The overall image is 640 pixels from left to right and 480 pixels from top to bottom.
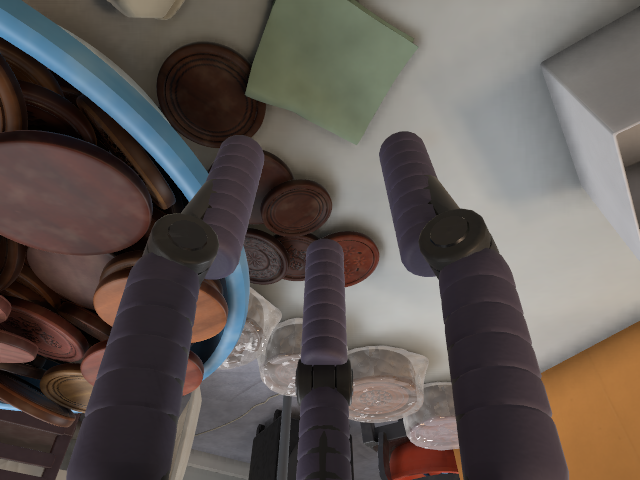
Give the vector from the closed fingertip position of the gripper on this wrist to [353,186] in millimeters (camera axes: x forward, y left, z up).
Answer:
(268, -31, 42)

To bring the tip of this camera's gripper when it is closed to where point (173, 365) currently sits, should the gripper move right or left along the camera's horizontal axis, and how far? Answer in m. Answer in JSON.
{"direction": "left", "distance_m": 0.025}

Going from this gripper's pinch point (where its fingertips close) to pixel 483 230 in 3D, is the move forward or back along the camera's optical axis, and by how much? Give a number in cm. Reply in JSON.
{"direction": "back", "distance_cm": 4.9}

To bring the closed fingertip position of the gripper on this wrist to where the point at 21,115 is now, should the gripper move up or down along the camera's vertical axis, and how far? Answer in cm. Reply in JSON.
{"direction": "up", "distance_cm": 5.3}

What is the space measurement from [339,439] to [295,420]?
2.349 meters

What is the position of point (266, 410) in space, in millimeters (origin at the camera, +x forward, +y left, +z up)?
(2359, 302, -962)

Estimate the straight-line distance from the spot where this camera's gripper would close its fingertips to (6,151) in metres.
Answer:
0.167

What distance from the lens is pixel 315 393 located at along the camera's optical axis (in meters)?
0.117

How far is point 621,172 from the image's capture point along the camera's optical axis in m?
0.255

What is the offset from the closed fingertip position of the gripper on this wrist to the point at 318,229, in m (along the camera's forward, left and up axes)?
(0.305, 0.002, 0.002)

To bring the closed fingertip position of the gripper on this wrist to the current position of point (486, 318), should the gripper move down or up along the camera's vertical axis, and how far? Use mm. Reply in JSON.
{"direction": "down", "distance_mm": 22}

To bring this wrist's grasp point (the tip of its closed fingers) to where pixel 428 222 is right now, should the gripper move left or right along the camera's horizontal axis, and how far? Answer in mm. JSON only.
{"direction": "right", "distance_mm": 22}

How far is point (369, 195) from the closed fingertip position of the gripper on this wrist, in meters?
0.281

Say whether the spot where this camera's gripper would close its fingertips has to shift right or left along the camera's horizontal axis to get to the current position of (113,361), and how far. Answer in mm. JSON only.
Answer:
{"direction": "left", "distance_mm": 33}

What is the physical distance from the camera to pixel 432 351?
588mm

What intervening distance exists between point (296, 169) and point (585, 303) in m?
0.397

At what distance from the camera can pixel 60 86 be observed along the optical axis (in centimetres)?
25.2

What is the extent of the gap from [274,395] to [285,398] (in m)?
0.554

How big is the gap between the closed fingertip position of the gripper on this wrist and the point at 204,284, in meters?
0.168

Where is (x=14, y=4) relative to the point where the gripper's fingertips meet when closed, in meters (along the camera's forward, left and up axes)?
(0.048, 0.130, 0.091)
